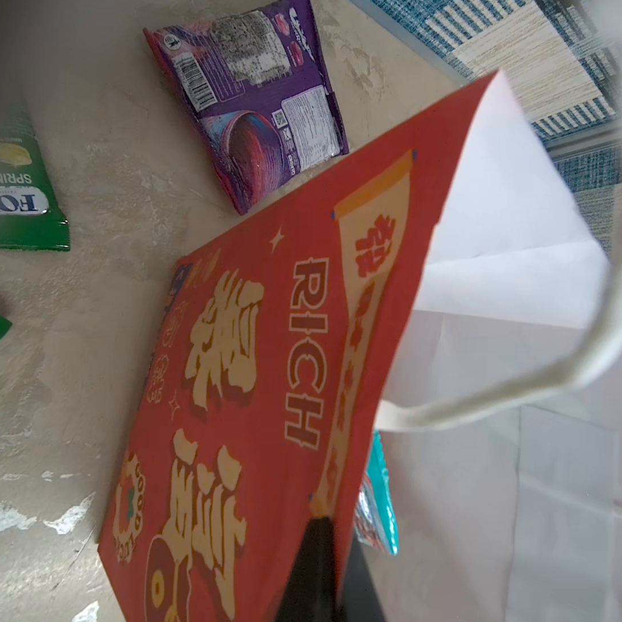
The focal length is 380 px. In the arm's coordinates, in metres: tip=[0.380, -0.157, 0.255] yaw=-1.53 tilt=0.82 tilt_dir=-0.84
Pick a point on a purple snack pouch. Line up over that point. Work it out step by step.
Purple snack pouch: at (243, 66)
Where the gripper would land: (227, 475)
Error right in the image ~ 0.081 m
Error up in the image ~ 0.245 m
Image right, in the arm's axes = (cos(yaw), sin(yaw)) = (cos(-1.53), sin(-1.53)) = (0.041, -0.999)
Image up, in the arm's axes = (-sin(yaw), cos(yaw)) = (0.999, 0.041)
Move = error right * image right + error up * image up = 0.081 * (0.041, -0.999) + 0.245 * (0.999, 0.041) = (0.248, -0.071) m
Target = tip + move = (0.380, -0.157) + (0.248, -0.071) = (0.628, -0.228) m
Length of the move = sqrt(0.248**2 + (-0.071)**2) = 0.258 m
Lined up before the move (within 0.02 m)? 0.258 >= 0.02, so no
